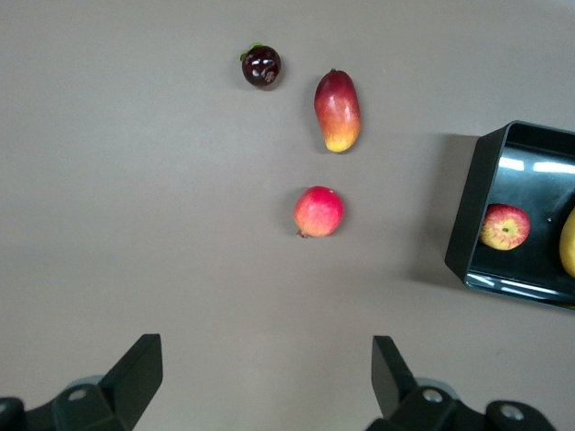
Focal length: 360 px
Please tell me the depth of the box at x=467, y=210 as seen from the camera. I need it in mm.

551 millimetres

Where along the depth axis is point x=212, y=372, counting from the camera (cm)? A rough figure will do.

65 centimetres

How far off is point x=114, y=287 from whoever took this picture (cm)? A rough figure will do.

64 centimetres

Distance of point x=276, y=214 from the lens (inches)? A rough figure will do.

24 inches

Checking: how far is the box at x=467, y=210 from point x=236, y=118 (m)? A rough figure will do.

0.40 metres

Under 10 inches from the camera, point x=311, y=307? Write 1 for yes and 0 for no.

0

